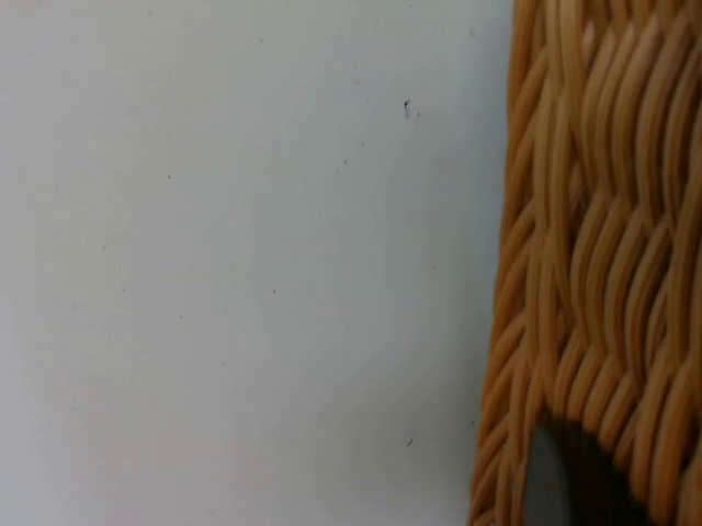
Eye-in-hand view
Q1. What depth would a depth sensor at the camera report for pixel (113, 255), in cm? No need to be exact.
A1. 18 cm

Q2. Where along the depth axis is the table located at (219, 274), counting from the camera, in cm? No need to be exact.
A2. 20 cm

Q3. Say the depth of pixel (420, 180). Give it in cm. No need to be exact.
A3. 23 cm

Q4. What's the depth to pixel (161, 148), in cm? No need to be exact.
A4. 18 cm

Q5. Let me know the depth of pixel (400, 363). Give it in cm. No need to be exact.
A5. 24 cm

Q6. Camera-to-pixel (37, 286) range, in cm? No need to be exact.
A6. 17 cm

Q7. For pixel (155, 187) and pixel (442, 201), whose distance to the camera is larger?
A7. Pixel (442, 201)

